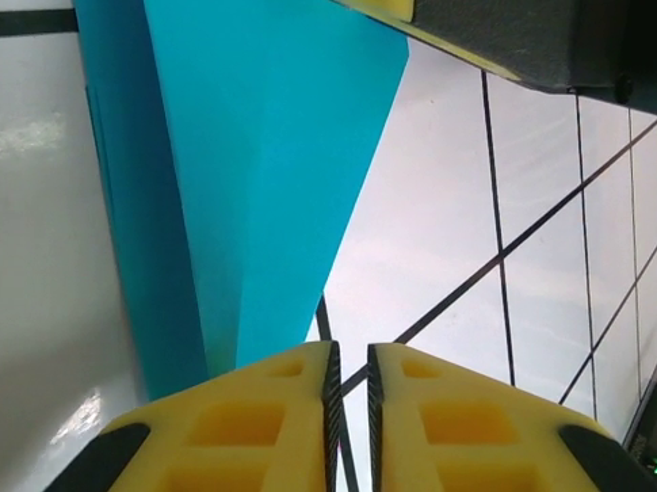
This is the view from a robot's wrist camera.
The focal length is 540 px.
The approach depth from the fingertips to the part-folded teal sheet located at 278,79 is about 1.9 in.
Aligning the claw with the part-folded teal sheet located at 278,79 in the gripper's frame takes 0.7 in left and 1.5 in up.
